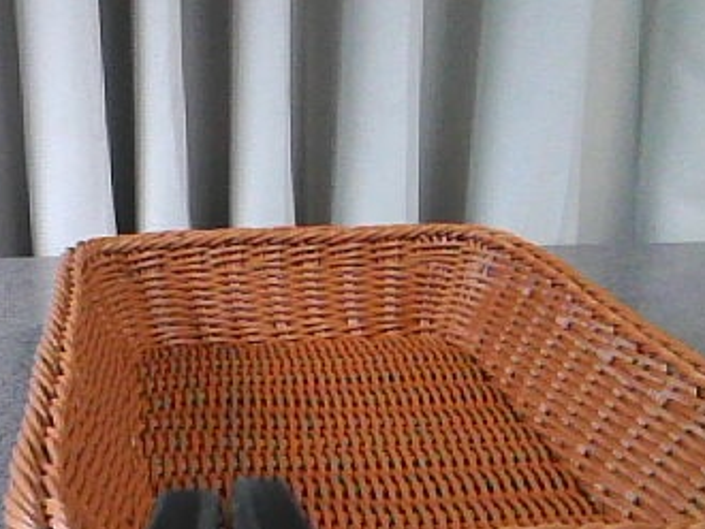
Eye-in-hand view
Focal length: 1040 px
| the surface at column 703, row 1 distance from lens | 75.2 centimetres. |
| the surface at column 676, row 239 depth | 80.9 centimetres. |
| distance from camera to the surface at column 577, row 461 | 42.3 centimetres. |
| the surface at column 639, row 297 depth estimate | 69.3 centimetres. |
